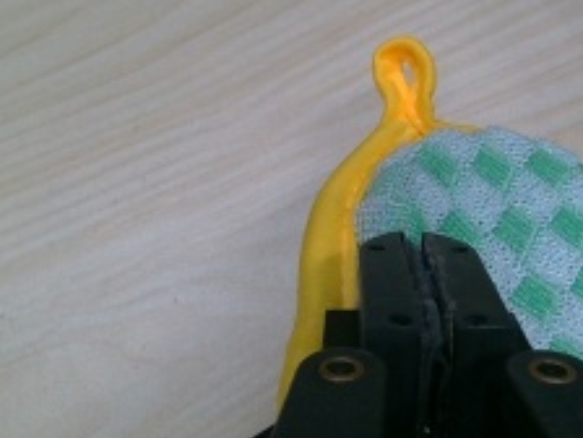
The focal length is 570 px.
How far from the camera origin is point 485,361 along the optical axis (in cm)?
7.7

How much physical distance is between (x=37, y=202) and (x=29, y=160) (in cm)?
1.6

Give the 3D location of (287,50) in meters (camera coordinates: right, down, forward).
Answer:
(-0.001, -0.059, 0.206)

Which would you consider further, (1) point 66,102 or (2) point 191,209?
(1) point 66,102

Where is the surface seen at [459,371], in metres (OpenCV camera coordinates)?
(0.024, 0.022, 0.078)

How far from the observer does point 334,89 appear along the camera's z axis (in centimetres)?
19.7

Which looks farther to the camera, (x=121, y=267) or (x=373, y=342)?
(x=121, y=267)

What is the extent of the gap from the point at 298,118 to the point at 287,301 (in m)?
0.063

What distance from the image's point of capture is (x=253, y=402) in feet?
0.525

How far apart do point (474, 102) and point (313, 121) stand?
0.055m

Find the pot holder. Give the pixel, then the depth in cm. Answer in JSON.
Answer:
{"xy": [571, 254], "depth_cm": 12.5}

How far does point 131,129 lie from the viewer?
0.659ft

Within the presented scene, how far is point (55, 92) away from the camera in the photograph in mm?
211

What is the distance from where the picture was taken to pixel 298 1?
0.214 meters

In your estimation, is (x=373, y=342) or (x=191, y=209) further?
(x=191, y=209)

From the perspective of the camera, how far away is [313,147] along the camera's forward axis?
190mm

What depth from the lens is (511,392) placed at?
6.7 centimetres
